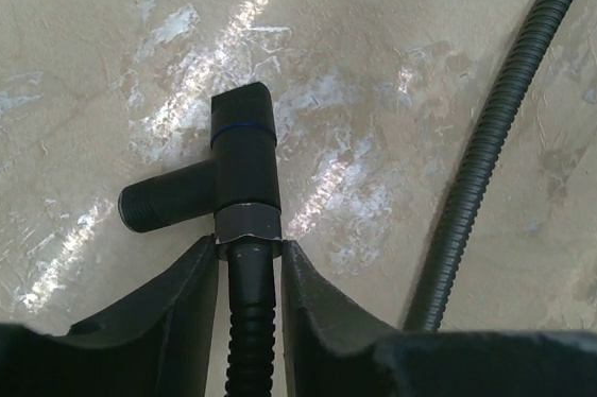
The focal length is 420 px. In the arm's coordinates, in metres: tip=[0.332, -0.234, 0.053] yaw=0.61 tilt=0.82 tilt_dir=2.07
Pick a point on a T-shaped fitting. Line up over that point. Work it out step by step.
T-shaped fitting: pixel (243, 171)
Going straight down, the gripper lands at: (248, 247)
Offset right in the image ≈ -0.002 m
Offset up in the image ≈ 0.027 m
Image right, in the arm's axes = (cos(yaw), sin(yaw)) = (cos(0.61), sin(0.61)) = (0.820, 0.573)
Image up, in the arm's axes = (-sin(yaw), cos(yaw)) = (-0.573, 0.820)
Move = offset right * image right + offset up * image up = -0.002 * (0.820, 0.573) + 0.027 * (-0.573, 0.820) = (-0.017, 0.021) m
Target = tip + move = (0.332, -0.234) + (-0.017, 0.021) = (0.315, -0.213) m
Distance to move = sqrt((-0.017)^2 + 0.021^2) = 0.027 m
Already lined up (within 0.02 m)? 0.027 >= 0.02, so no
